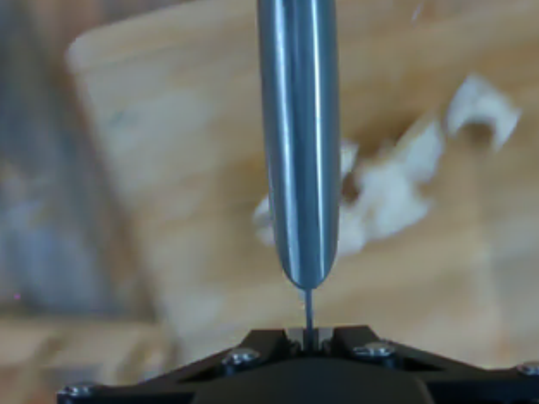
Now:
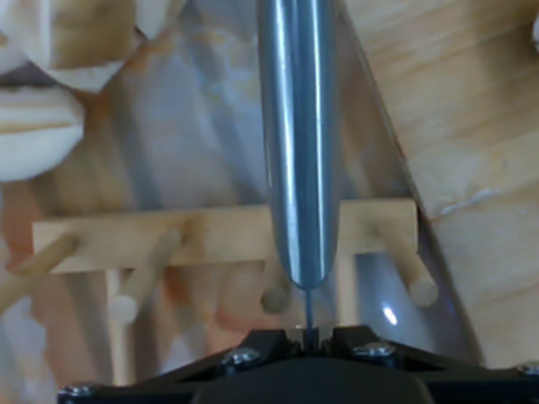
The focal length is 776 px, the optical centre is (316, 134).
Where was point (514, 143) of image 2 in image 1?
[247, 291]
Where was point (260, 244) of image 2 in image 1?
[29, 355]
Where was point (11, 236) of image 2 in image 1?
out of view
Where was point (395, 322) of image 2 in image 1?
out of view
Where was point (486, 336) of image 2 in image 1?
out of view
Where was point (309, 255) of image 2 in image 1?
on the gripper
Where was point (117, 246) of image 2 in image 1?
out of view
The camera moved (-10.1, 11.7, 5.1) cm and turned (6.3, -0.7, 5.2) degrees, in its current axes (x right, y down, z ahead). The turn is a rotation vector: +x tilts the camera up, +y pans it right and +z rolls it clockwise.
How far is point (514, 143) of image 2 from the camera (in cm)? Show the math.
Same point in image 1: (247, 291)
Lens distortion: small
Without the rotation = (247, 291) rotated by (-6.3, 0.7, -5.2) degrees = (274, 387)
Parallax in y = 387 − 143 = 244 px
Pixels from centre = 387 − 134 = 253 px
Depth = (focal length × move down − pixels from centre × move ahead) ÷ parallax = (776 × 11.7 − 253 × 5.1) ÷ 244 = (9079.2 − 1290.3) ÷ 244 = 7788.9 ÷ 244 = 31.9 cm
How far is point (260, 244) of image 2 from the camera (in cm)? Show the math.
Same point in image 1: (29, 355)
Lens distortion: small
Without the rotation = (29, 355) rotated by (-6.3, 0.7, -5.2) degrees = (54, 475)
Parallax in y = 475 − 244 = 231 px
Pixels from centre = 475 − 134 = 341 px
Depth = (focal length × move down − pixels from centre × move ahead) ÷ parallax = (776 × 11.7 − 341 × 5.1) ÷ 231 = (9079.2 − 1739.1) ÷ 231 = 7340.1 ÷ 231 = 31.8 cm
